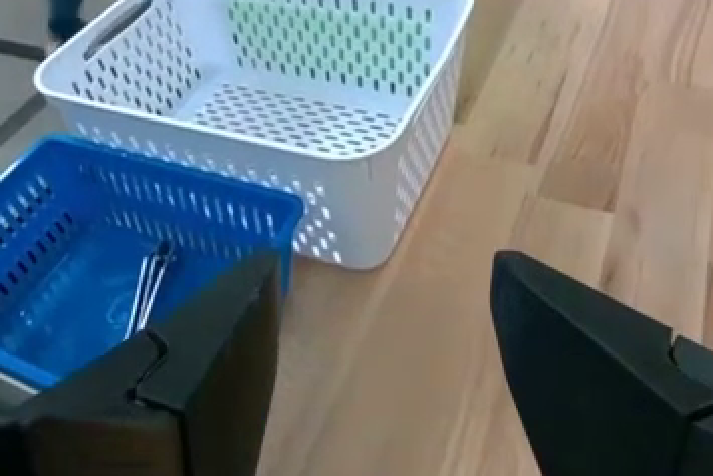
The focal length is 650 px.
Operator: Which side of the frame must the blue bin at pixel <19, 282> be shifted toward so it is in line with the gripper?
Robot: right
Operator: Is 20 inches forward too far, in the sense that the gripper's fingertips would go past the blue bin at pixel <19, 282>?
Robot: yes
